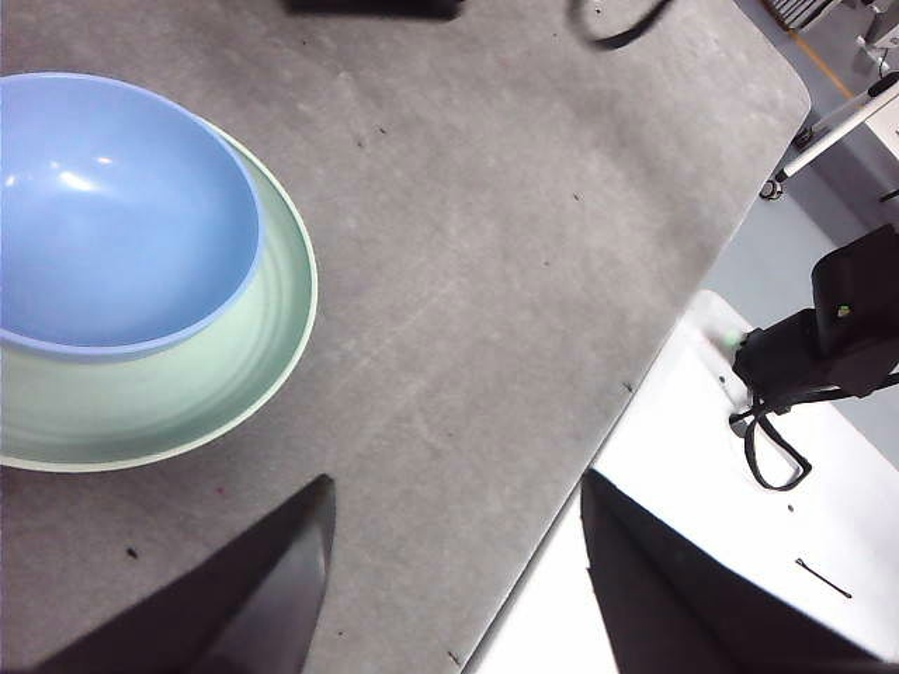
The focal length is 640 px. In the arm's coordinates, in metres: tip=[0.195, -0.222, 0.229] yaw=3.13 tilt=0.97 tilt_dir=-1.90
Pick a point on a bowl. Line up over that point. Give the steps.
Bowl: at (132, 230)
Where the gripper would land: (271, 626)
Error right in the image: about -0.094 m
Error up in the image: about 0.156 m
Image right, in the arm's axes = (cos(yaw), sin(yaw)) = (cos(3.13), sin(3.13)) = (-1.000, 0.012)
Image up, in the arm's axes = (-sin(yaw), cos(yaw)) = (-0.012, -1.000)
Move = error right * image right + error up * image up = -0.094 * (-1.000, 0.012) + 0.156 * (-0.012, -1.000) = (0.092, -0.157) m
New position = tip + move = (0.195, -0.222) + (0.092, -0.157) = (0.287, -0.379) m
Distance to move = sqrt(0.092^2 + (-0.157)^2) = 0.182 m
Lined up before moving (within 0.02 m)? 0.182 >= 0.02, so no
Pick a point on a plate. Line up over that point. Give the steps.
Plate: at (76, 417)
Where the gripper would land: (271, 626)
Error right in the image: about -0.093 m
Error up in the image: about 0.067 m
Image right, in the arm's axes = (cos(yaw), sin(yaw)) = (cos(3.13), sin(3.13)) = (-1.000, 0.012)
Image up, in the arm's axes = (-sin(yaw), cos(yaw)) = (-0.012, -1.000)
Move = error right * image right + error up * image up = -0.093 * (-1.000, 0.012) + 0.067 * (-0.012, -1.000) = (0.092, -0.068) m
New position = tip + move = (0.195, -0.222) + (0.092, -0.068) = (0.287, -0.290) m
Distance to move = sqrt(0.092^2 + (-0.068)^2) = 0.114 m
Lined up before moving (within 0.02 m)? 0.114 >= 0.02, so no
